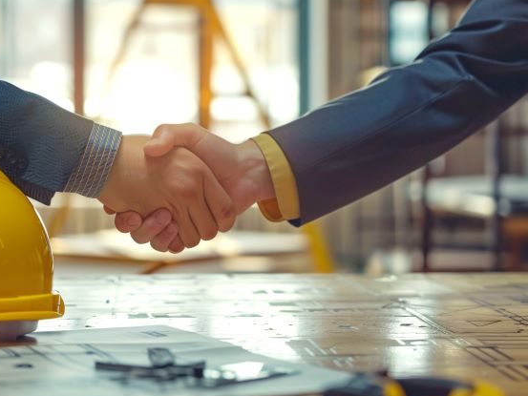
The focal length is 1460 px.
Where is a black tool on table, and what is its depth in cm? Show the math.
Pixel: (193, 370)
Endpoints: (95, 366), (296, 372)
Apparent size = √((296 − 95)² + (372 − 366)²) = 201 px
True size ≈ 16.4 cm
Depth = focal length × true size ÷ apparent size = 1460 × 16.4 ÷ 201 = 119.1 cm
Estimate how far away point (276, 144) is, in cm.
176.8
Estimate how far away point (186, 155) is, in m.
1.750
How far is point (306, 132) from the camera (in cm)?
175.9
